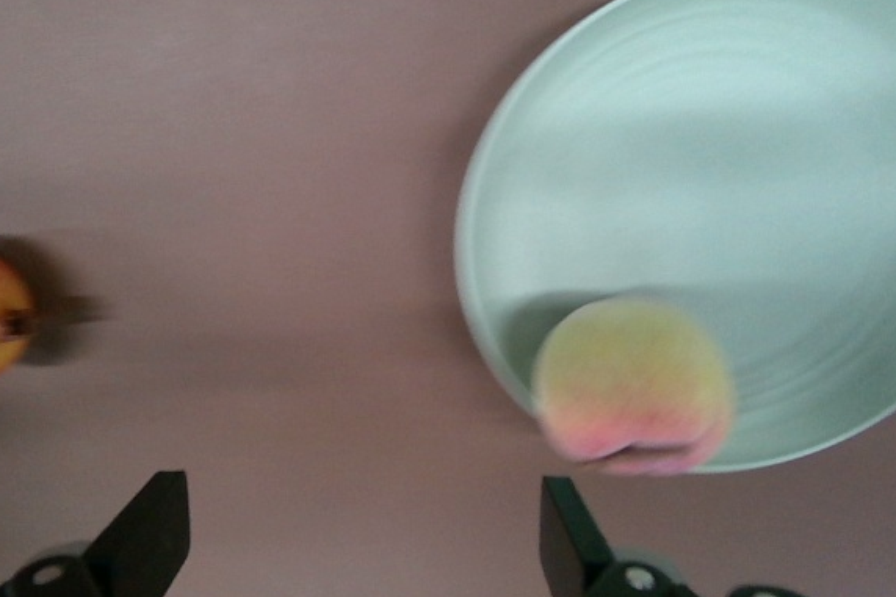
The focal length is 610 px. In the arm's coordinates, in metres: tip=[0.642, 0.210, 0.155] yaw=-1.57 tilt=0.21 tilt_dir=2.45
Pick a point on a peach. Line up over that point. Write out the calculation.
Peach: at (630, 383)
Spot straight below the gripper: (425, 302)
Gap right in the image ≈ 0.086 m
Gap up in the image ≈ -0.004 m
Image right, in the arm's axes = (cos(yaw), sin(yaw)) = (cos(-1.57), sin(-1.57)) = (0.001, -1.000)
Image up, in the arm's axes = (-sin(yaw), cos(yaw)) = (1.000, 0.001)
Move = gap right × image right + gap up × image up = 0.086 × (0.001, -1.000) + (-0.004) × (1.000, 0.001) = (-0.004, -0.086) m
New position = tip + move = (0.642, 0.210) + (-0.004, -0.086) = (0.638, 0.124) m
Length of the move = √((-0.004)² + (-0.086)²) = 0.086 m
Lined up before the move (within 0.02 m)? 0.086 ≥ 0.02, so no
